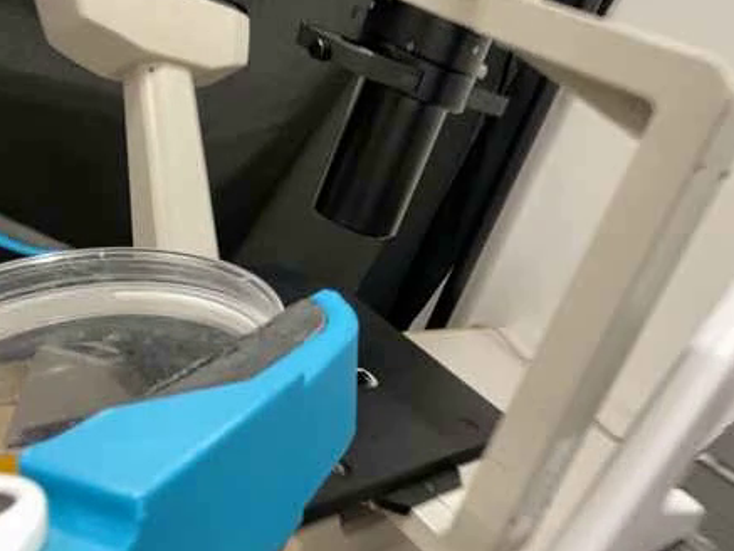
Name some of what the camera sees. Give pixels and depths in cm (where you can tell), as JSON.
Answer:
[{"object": "clear round petri dish", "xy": [76, 257]}, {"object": "black stage", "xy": [420, 409], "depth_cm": 39.4}]

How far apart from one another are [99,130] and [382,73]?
499mm

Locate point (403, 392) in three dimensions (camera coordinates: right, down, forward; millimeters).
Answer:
(20, 62, 405)

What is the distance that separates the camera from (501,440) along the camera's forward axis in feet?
1.017

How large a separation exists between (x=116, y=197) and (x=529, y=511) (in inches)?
24.06

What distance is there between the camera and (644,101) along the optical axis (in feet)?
0.904

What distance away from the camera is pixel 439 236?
3.639 feet

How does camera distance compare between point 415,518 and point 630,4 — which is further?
point 630,4

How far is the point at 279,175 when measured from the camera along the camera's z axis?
92.7cm

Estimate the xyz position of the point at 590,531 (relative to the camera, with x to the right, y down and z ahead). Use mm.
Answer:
(96, 109, 327)

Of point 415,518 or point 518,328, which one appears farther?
point 518,328

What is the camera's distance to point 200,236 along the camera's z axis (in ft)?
1.466

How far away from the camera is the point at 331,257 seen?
42.41 inches

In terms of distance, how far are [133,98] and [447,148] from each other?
2.149 feet

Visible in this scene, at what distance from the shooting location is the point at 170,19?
438 millimetres

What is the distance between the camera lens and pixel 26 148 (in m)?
0.712

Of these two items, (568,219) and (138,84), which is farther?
(568,219)

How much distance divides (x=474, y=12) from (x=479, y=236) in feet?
2.535
